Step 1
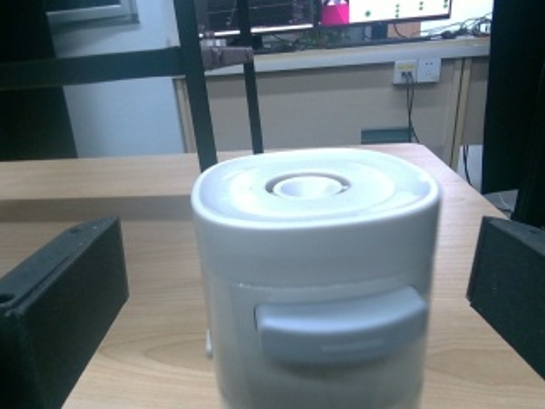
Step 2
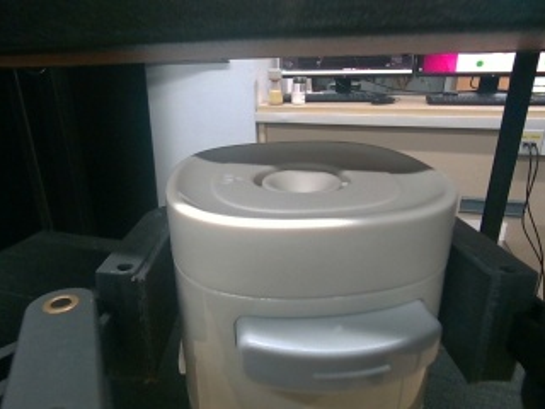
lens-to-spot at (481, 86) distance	1.7 m
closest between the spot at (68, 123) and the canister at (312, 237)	the canister at (312, 237)
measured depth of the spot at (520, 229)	1.4 m
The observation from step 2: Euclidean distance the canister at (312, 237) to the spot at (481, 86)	1.9 m
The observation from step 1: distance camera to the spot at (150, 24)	1.6 m
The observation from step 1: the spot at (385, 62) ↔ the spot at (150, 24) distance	1.0 m
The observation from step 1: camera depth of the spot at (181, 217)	0.4 m
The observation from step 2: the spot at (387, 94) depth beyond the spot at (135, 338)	1.6 m
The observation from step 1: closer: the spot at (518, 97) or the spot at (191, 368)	the spot at (191, 368)
